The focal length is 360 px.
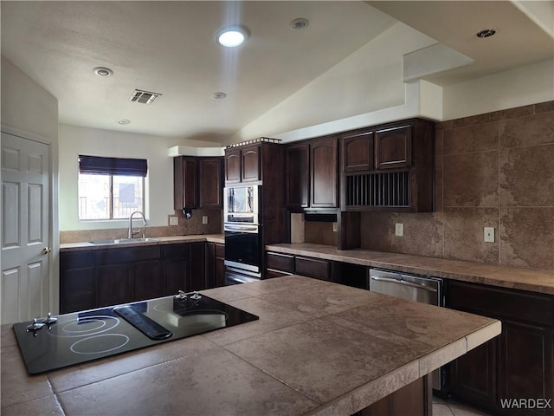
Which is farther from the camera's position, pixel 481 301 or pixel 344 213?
pixel 344 213

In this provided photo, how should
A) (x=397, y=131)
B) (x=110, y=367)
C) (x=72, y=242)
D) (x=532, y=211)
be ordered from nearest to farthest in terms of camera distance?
(x=110, y=367)
(x=532, y=211)
(x=397, y=131)
(x=72, y=242)

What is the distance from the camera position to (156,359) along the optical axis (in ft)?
3.41

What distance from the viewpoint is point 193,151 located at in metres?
5.09

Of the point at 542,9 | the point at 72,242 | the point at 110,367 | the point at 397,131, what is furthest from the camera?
the point at 72,242

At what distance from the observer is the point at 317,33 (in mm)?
3230

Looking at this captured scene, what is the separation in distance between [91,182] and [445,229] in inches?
162

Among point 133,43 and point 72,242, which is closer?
point 133,43

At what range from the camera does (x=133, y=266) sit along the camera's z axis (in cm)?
433

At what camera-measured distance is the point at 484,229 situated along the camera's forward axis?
2.84 m

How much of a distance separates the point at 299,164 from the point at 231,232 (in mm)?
1192

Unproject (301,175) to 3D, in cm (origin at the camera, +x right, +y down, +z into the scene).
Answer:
(27, -36, 399)

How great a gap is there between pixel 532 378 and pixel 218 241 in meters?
3.50

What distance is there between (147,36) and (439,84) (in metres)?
2.41

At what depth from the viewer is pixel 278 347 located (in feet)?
3.66

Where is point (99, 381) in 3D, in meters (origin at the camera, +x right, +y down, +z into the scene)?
(-0.45, 0.44, 0.91)

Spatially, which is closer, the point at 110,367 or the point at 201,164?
the point at 110,367

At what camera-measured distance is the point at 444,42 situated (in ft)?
7.34

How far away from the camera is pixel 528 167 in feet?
8.52

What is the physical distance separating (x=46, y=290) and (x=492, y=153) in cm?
419

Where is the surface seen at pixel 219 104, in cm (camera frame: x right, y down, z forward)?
(-69, -124, 431)

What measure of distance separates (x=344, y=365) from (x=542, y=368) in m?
1.81

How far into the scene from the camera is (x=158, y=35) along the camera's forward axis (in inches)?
112
